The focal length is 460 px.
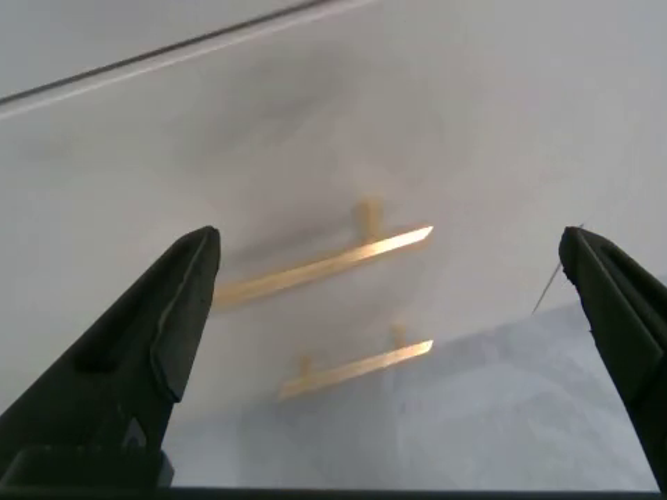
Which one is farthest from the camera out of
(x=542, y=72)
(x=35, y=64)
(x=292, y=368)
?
(x=292, y=368)

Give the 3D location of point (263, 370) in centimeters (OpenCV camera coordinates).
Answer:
(-7.4, 12.8, 49.3)

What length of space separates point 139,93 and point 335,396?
548mm

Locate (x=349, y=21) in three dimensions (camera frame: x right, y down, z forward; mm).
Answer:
(7, -95, 187)

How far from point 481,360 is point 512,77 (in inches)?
18.17

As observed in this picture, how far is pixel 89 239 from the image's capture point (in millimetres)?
248

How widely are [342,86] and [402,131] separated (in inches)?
1.96

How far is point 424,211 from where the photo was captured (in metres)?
0.32

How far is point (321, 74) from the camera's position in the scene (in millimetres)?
204

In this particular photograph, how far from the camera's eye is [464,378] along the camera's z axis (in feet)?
2.00

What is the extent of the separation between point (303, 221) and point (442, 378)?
0.42 meters

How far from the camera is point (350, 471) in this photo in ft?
1.98

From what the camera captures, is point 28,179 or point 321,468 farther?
point 321,468

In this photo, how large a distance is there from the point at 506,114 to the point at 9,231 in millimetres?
269

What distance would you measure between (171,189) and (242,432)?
53.3 centimetres

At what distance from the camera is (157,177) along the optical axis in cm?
22.6

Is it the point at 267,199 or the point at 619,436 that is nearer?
the point at 267,199

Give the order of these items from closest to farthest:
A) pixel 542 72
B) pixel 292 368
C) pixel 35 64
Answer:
1. pixel 35 64
2. pixel 542 72
3. pixel 292 368

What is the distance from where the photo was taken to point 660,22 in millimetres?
238

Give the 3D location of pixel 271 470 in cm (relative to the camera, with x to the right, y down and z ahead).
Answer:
(-8.5, 30.7, 64.0)

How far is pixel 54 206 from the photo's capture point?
0.730 ft

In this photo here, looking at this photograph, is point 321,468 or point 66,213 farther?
point 321,468

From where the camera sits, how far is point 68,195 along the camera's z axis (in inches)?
8.63
